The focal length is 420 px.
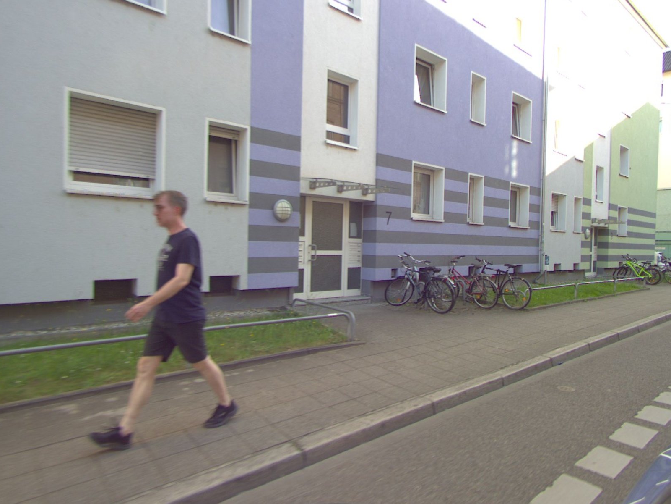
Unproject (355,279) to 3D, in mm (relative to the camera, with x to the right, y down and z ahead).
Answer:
(488, 619, 9815)

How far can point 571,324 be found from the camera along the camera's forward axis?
25.2ft

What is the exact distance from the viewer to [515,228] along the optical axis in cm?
1315

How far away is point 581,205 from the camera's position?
54.2 ft

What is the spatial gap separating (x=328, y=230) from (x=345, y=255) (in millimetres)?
745

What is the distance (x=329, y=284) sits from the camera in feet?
29.9

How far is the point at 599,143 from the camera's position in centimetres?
1726

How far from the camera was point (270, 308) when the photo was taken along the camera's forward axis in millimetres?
7749

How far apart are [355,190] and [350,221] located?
0.75 m

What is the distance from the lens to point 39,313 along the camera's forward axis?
18.7ft

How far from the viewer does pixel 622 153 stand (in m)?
19.8

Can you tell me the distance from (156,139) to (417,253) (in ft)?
20.7

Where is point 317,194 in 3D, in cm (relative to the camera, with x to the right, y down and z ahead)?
(-37, -117, 878)

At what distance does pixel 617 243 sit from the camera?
18.8 metres

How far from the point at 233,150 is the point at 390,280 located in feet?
14.4

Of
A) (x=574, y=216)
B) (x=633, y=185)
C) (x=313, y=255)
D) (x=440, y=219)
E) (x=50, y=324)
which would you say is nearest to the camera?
(x=50, y=324)

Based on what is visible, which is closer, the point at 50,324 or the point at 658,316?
the point at 50,324

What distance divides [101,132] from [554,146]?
46.4 ft

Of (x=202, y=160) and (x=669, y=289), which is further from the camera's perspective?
(x=669, y=289)

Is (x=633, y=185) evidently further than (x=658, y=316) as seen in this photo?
Yes

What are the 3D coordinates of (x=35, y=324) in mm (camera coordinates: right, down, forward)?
(-4047, 936, 5670)

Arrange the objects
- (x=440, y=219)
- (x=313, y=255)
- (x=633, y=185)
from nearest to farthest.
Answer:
(x=313, y=255), (x=440, y=219), (x=633, y=185)

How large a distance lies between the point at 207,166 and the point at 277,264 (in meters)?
2.09
